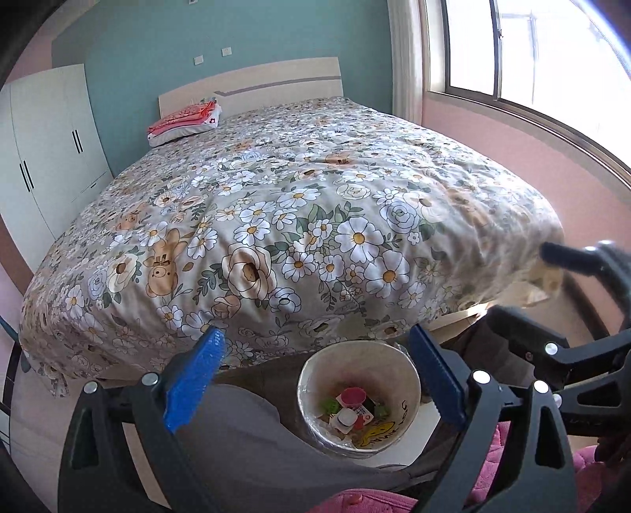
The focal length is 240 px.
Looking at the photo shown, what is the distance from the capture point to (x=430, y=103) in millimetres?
1575

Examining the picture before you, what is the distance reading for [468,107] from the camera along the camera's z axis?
47.28 inches

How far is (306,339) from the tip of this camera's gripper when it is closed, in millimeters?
354

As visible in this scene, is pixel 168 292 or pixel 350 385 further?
pixel 350 385

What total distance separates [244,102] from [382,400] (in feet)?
7.949

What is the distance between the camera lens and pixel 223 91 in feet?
5.621

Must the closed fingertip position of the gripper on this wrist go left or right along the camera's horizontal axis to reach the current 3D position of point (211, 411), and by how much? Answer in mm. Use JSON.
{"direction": "left", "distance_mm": 146}

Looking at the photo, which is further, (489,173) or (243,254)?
(489,173)

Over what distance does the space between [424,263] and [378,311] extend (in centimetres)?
11.9

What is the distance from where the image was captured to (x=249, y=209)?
0.453 metres

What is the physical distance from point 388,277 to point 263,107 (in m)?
2.206

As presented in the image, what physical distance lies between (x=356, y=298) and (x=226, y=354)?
0.925 feet

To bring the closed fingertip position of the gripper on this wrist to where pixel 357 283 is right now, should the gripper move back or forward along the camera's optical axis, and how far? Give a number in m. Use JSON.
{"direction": "forward", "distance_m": 0.245}

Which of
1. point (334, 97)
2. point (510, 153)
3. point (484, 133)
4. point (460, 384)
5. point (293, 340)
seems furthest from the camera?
point (334, 97)

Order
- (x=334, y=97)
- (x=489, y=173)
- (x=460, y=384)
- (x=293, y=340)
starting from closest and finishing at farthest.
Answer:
(x=460, y=384) → (x=293, y=340) → (x=489, y=173) → (x=334, y=97)

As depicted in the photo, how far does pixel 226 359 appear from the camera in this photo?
0.448 m

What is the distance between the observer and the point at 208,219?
1.408 ft

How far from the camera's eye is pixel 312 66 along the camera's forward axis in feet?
5.656

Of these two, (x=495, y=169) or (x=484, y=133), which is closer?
(x=495, y=169)

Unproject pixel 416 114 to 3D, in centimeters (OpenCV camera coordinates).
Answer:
(88.7, -132.9, 174.4)

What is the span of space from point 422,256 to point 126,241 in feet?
2.075

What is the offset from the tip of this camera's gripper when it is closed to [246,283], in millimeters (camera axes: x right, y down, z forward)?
(-110, -3, 230)

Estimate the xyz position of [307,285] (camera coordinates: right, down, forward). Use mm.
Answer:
(-16, 35, 370)

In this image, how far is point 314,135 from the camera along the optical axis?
87.6 centimetres

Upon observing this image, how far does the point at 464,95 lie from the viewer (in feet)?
4.333

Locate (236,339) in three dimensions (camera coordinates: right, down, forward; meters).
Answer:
(-0.152, 0.143, 0.417)

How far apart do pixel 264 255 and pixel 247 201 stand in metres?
0.175
